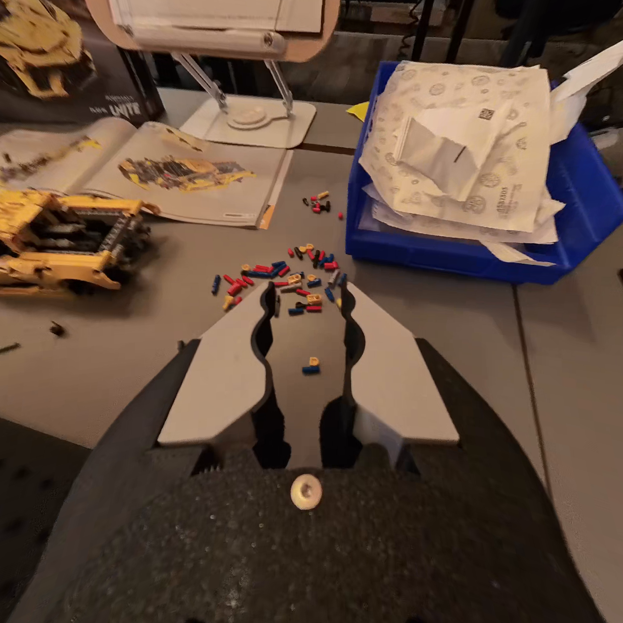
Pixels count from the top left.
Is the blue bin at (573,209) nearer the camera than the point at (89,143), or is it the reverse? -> blue bin at (573,209)
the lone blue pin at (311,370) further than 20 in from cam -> no
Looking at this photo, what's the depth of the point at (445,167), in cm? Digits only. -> 23.0
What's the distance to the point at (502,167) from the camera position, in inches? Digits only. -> 9.9
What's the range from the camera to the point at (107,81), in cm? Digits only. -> 43.6
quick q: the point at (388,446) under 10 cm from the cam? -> yes
